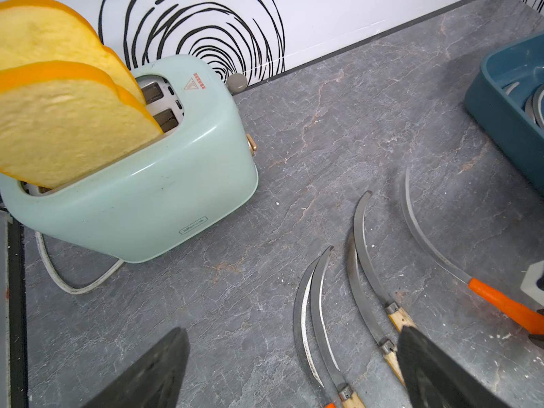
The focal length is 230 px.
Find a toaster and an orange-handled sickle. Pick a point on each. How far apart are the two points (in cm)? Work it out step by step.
Toaster: at (143, 204), depth ~ 23.2 cm
Orange-handled sickle: at (535, 322), depth ~ 26.5 cm
Gap in the image plane ~ 45.2 cm
Depth gap = 26.5 - 23.2 = 3.3 cm
Distance = sqrt(gap in the image plane**2 + depth gap**2) = sqrt(45.2**2 + 3.3**2) = 45.3 cm
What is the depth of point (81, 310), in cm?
31.3
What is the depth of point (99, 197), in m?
0.202
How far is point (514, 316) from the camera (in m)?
0.273
